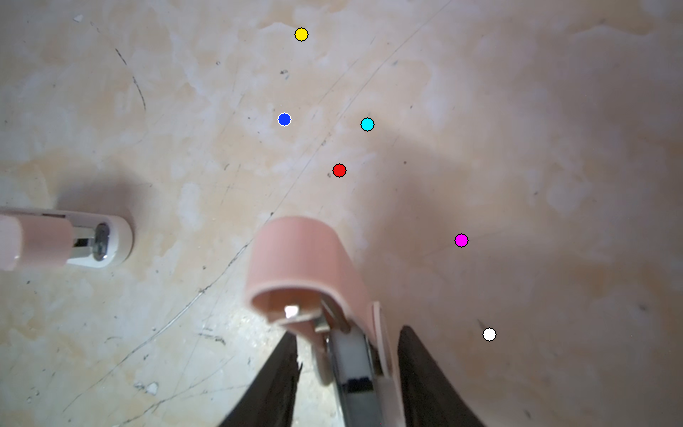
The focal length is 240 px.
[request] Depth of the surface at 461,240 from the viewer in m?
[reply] 0.105m
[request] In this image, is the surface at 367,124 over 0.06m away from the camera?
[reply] yes
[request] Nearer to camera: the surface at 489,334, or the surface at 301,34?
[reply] the surface at 489,334
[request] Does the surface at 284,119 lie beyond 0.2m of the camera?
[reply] no
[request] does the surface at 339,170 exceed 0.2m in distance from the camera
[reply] no
